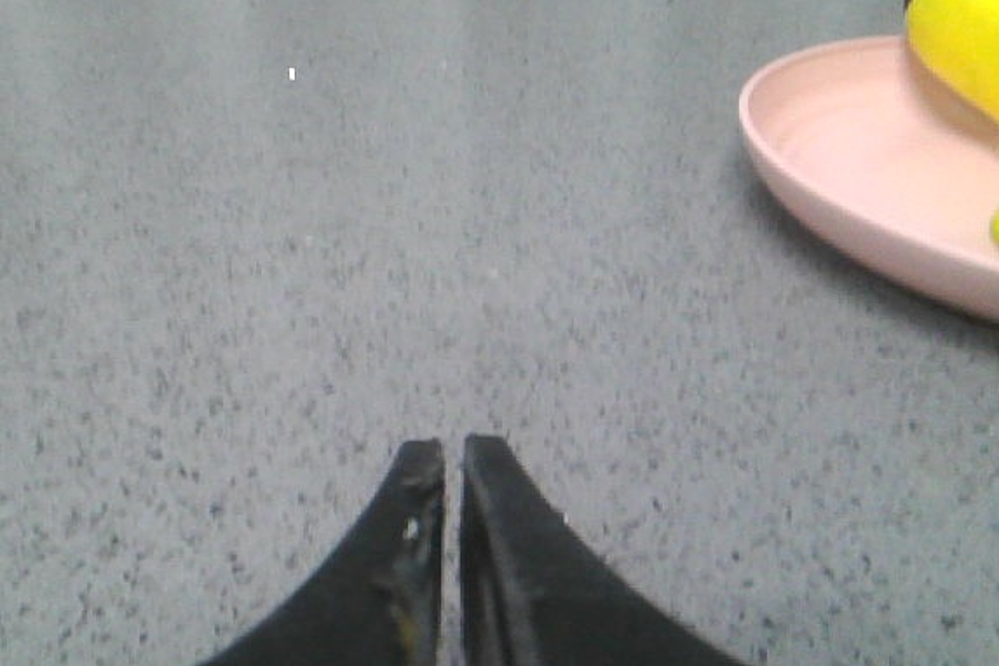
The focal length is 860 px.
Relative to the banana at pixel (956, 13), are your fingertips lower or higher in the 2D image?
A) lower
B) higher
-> A
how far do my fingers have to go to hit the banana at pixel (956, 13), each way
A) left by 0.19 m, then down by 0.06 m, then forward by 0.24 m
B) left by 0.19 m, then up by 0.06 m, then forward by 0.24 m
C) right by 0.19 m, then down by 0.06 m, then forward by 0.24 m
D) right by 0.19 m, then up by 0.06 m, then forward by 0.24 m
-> D
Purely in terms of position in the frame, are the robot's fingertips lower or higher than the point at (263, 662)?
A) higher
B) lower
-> A
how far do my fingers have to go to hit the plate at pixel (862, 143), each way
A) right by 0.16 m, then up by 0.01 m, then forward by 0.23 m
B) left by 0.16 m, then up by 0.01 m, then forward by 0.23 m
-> A
